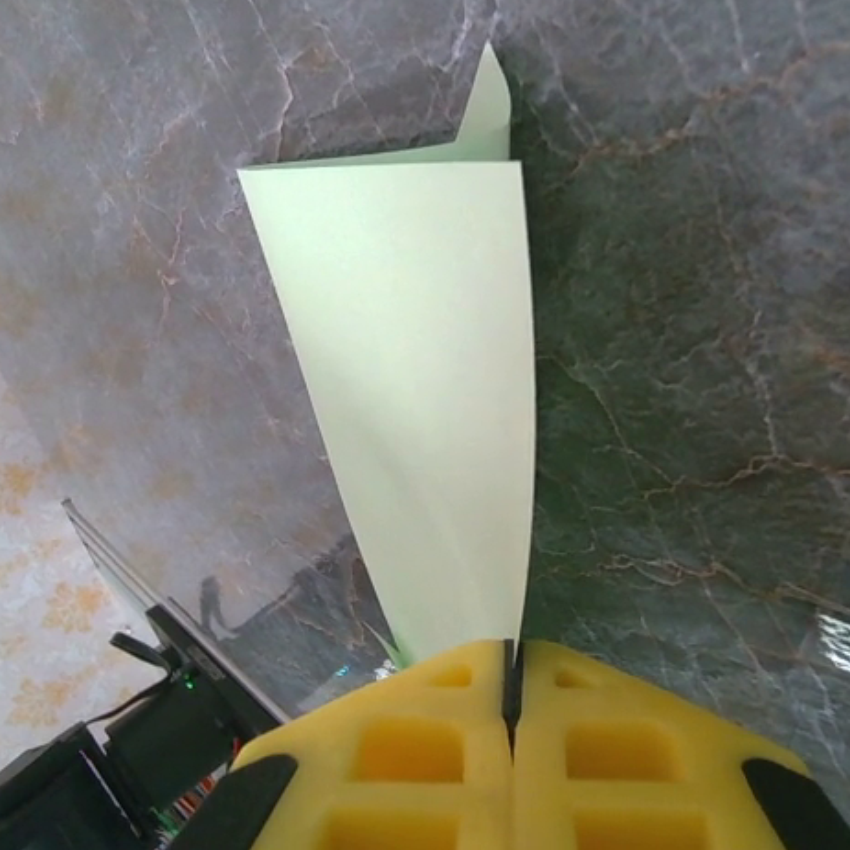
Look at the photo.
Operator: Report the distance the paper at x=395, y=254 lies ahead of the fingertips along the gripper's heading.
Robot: 47 millimeters
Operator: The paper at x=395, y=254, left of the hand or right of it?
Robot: left
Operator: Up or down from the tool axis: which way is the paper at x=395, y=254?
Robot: up
